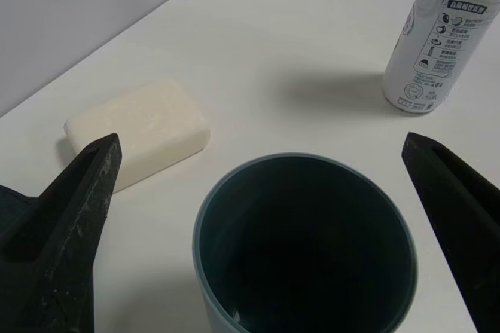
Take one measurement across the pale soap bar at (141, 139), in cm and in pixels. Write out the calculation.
Actual span ≈ 6.2 cm
Opposite edges: (120, 96), (157, 171)
Span in pixels = √((157 − 120)² + (171 − 96)²) = 84 px
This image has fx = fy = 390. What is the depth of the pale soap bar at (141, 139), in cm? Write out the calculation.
Depth = focal length × actual span ÷ span in pixels = 390 × 6.2 ÷ 84 = 28.8 cm
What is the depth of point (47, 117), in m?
0.31
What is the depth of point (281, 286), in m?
0.20
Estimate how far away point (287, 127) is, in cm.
29.8
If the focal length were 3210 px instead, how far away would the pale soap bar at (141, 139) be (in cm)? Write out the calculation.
Depth = focal length × actual span ÷ span in pixels = 3210 × 6.2 ÷ 84 = 236.9 cm
